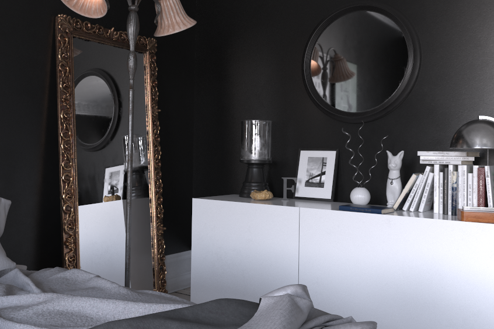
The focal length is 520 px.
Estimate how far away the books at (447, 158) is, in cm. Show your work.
Opposite edges: (420, 157), (474, 158)
True size ~ 34.6 cm
Apparent size = sqrt((474 - 420)**2 + (158 - 157)**2) = 54 px
Depth = focal length * true size / apparent size = 520 * 34.6 / 54 = 333.2 cm
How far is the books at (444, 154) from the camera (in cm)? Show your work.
Opposite edges: (417, 153), (479, 153)
True size ~ 39.9 cm
Apparent size = 479 - 417 = 62 px
Depth = focal length * true size / apparent size = 520 * 39.9 / 62 = 334.6 cm
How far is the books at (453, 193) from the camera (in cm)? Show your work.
Opposite edges: (453, 164), (452, 215)
True size ~ 32.1 cm
Apparent size = sqrt((453 - 452)**2 + (215 - 164)**2) = 51 px
Depth = focal length * true size / apparent size = 520 * 32.1 / 51 = 327.3 cm
